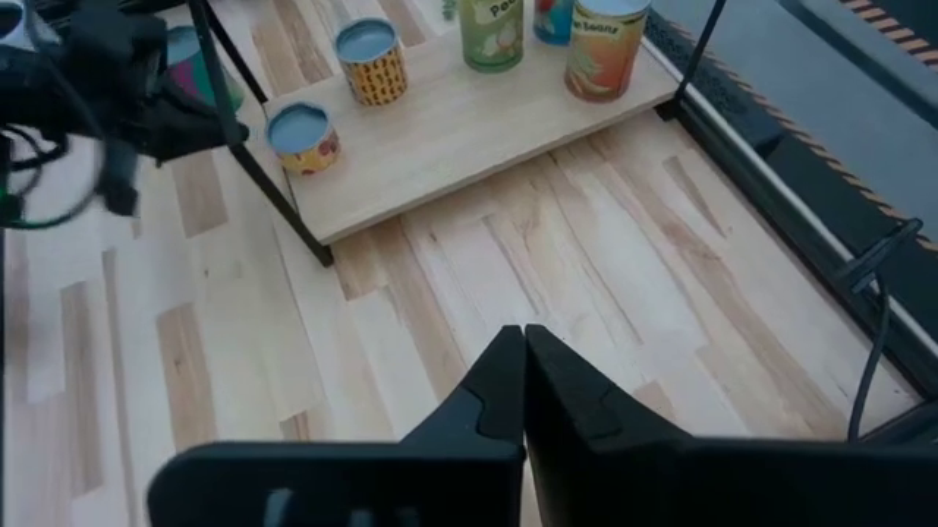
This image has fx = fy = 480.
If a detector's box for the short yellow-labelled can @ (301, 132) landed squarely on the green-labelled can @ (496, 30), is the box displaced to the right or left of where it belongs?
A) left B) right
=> B)
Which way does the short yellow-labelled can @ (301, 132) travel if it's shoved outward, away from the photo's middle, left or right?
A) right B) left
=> B)
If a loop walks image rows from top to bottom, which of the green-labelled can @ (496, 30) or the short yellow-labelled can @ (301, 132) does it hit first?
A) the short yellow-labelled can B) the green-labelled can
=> B)
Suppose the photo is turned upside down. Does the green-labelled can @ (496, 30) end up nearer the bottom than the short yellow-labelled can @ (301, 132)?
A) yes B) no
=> A)
